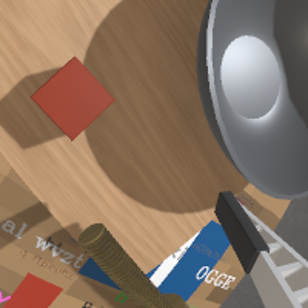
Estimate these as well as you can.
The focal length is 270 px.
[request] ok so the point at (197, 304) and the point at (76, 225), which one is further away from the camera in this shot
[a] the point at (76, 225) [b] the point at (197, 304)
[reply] [b] the point at (197, 304)
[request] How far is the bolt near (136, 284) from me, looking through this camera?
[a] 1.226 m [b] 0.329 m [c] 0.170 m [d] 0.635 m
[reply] [c] 0.170 m
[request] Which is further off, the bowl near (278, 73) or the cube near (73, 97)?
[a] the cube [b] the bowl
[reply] [b] the bowl
